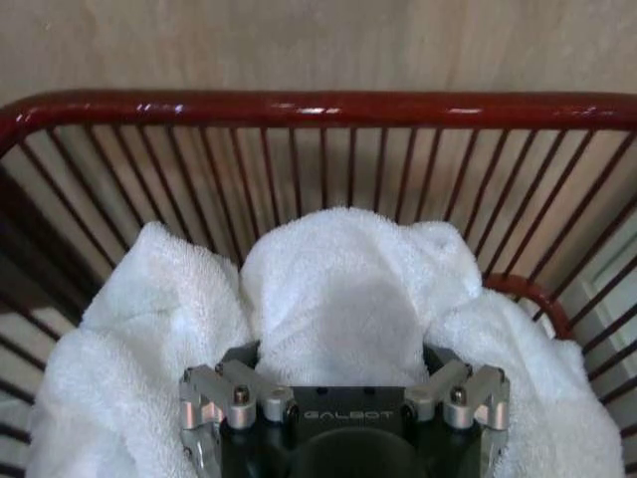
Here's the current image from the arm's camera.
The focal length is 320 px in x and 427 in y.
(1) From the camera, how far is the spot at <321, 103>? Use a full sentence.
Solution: In camera coordinates, the spot at <321, 103> has a depth of 7.4 in.
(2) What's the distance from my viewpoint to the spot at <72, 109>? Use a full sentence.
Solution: In camera coordinates, the spot at <72, 109> has a depth of 7.3 in.
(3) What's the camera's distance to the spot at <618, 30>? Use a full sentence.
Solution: The spot at <618, 30> sits 8.3 in from the camera.
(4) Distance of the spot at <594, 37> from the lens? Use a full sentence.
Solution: The spot at <594, 37> lies at roughly 8.3 in from the camera.
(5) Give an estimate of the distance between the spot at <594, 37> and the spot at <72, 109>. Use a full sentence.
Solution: The actual distance between the spot at <594, 37> and the spot at <72, 109> is close to 12.9 in.
